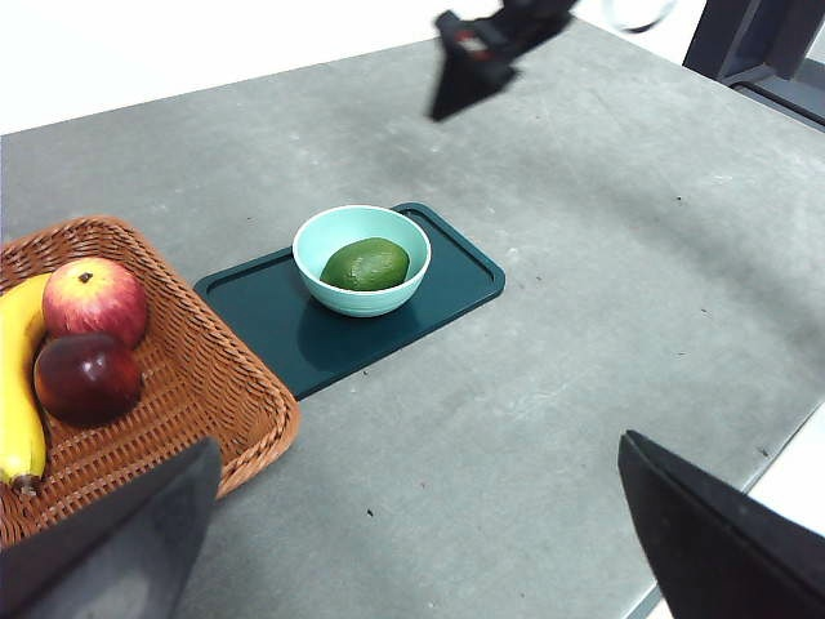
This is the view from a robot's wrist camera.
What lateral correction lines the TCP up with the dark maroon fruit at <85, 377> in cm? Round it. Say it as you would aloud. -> Twenty-two centimetres to the left.
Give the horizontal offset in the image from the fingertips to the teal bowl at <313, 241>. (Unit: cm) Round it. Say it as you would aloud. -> Ten centimetres to the left.
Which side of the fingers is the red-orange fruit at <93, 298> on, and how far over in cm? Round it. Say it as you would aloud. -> Twenty-three centimetres to the left.
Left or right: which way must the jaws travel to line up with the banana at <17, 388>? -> Left.
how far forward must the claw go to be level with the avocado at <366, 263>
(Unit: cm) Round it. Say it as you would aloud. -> Thirty-eight centimetres.
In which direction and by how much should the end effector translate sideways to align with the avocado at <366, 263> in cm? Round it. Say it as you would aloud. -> Five centimetres to the left.
